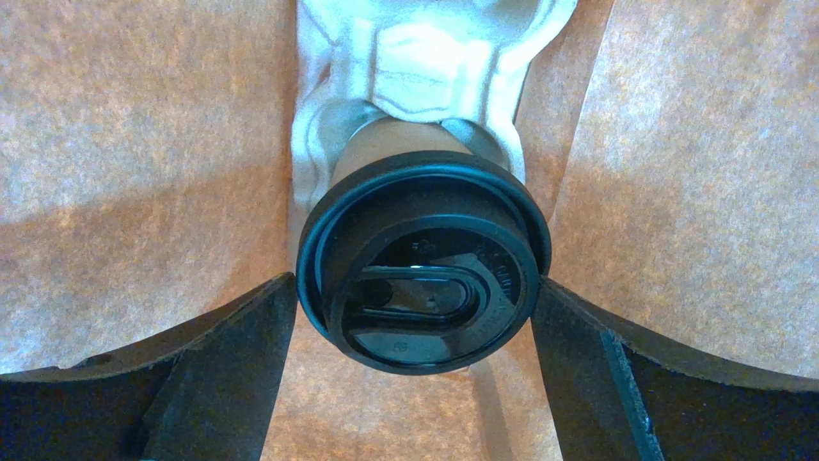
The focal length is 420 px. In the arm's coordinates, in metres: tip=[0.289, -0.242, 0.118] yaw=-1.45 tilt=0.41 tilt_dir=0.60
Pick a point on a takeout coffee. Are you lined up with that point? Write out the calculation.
Takeout coffee: at (423, 278)
Spot straight below the gripper: (413, 287)
Error right in the picture ~ 0.006 m
Error up in the picture ~ 0.014 m
Picture right, in the arm's axes = (cos(yaw), sin(yaw)) = (cos(-1.45), sin(-1.45)) = (0.121, -0.993)
Picture up, in the arm's axes = (-sin(yaw), cos(yaw)) = (0.993, 0.121)
Move = error right * picture right + error up * picture up = 0.006 * (0.121, -0.993) + 0.014 * (0.993, 0.121) = (0.015, -0.004) m
Goal = tip + move = (0.289, -0.242) + (0.015, -0.004) = (0.304, -0.246) m
Length of the move = sqrt(0.015**2 + (-0.004)**2) = 0.016 m
Lined up (within 0.02 m)? 0.016 < 0.02, so yes
